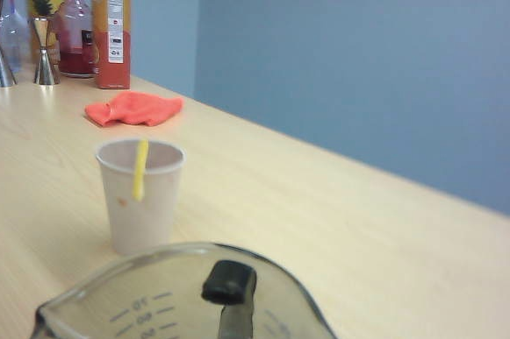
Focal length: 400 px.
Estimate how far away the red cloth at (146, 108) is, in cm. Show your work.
Actual size ≈ 17.1 cm
Edges: (85, 108), (180, 108)
Size in pixels = 180 − 85 = 95 px
Distance from the camera = focal length × actual size / size in pixels = 400 × 17.1 / 95 = 72.0 cm
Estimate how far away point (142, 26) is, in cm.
215.4
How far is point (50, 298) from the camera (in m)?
0.307
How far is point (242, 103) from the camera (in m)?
2.240
